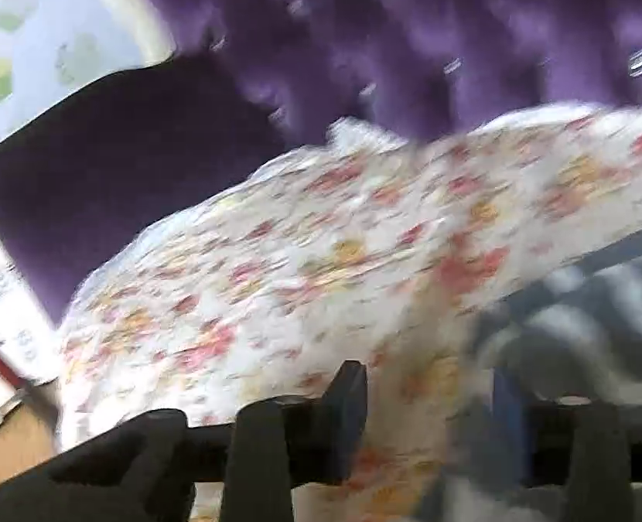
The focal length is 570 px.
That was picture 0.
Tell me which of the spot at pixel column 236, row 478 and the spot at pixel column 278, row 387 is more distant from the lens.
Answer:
spot at pixel column 278, row 387
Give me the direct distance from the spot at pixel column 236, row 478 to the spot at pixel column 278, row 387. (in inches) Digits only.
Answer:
10.7
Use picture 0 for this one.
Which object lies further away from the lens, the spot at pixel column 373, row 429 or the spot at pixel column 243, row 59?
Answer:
spot at pixel column 243, row 59
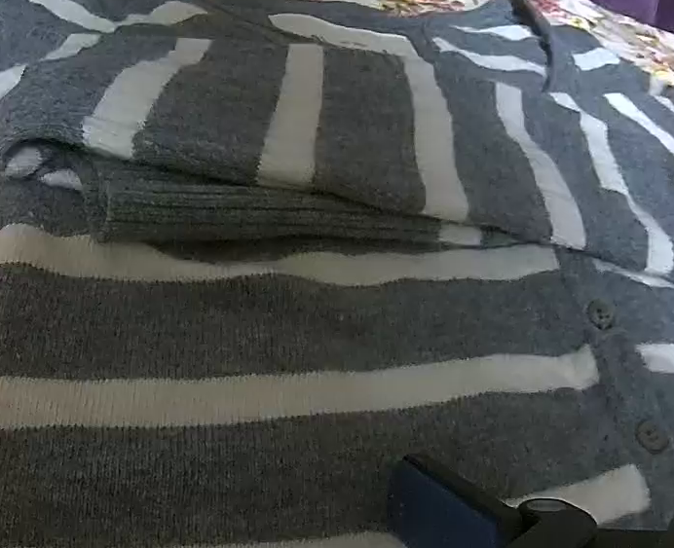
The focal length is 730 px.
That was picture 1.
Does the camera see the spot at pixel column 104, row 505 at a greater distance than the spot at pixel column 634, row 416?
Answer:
Nope
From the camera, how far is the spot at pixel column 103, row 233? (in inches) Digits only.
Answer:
6.5
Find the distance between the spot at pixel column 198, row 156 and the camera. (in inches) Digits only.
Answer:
6.8
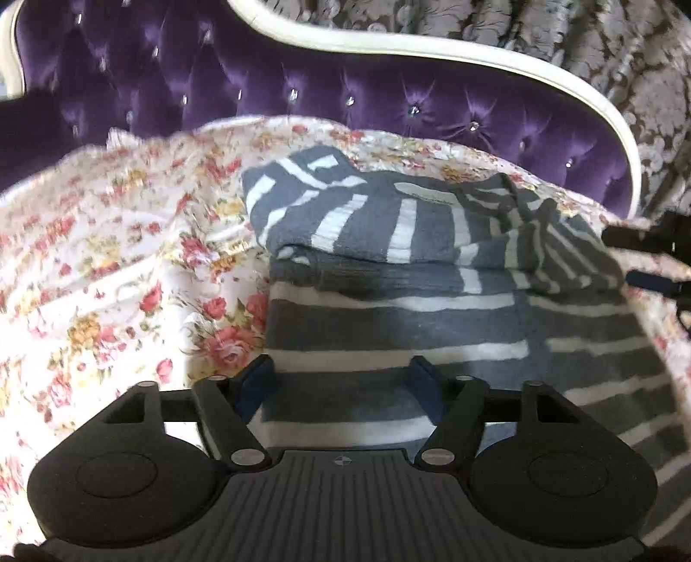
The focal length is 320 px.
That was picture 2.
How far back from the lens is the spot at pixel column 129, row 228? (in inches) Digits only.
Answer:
9.0
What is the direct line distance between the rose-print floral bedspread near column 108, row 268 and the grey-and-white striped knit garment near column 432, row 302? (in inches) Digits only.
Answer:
9.0
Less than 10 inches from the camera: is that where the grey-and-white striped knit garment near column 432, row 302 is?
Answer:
Yep
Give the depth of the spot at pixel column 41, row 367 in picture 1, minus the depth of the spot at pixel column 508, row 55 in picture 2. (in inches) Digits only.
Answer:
-8.4
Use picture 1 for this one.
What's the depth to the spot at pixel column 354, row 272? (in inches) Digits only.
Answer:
7.3
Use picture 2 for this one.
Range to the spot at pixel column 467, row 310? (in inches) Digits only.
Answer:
7.3
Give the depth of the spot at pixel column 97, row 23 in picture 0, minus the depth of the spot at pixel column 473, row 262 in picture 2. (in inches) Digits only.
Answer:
20.5
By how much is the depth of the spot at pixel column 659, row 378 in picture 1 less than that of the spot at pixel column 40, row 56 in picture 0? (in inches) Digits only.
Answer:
20.6
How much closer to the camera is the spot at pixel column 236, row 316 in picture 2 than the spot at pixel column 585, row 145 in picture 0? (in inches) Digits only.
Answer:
8.8
